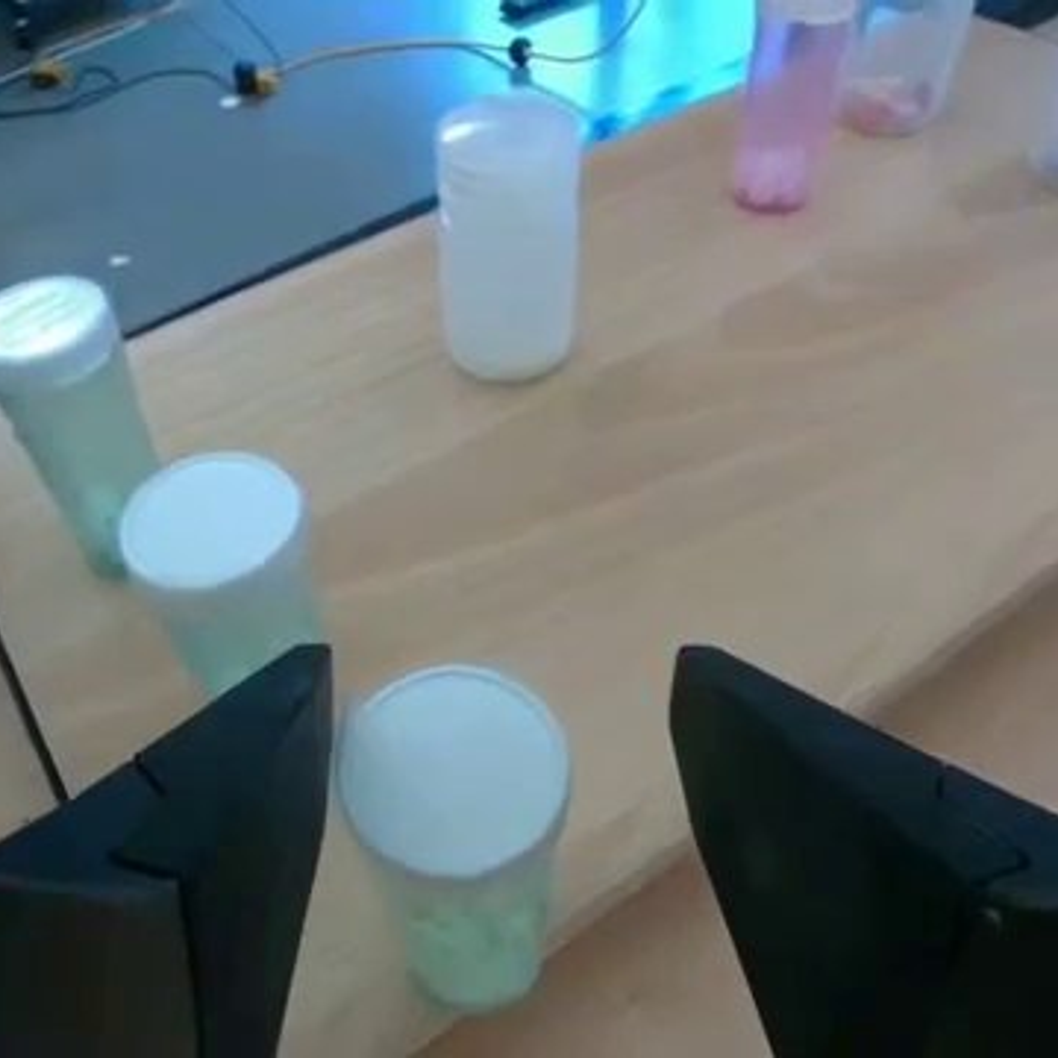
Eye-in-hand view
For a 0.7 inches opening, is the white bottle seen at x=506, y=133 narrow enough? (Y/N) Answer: N
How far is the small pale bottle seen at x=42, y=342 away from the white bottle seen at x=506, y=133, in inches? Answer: 4.3 inches
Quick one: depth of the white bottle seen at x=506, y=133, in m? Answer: 0.209 metres
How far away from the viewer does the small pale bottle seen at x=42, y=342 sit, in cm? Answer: 17.2 centimetres
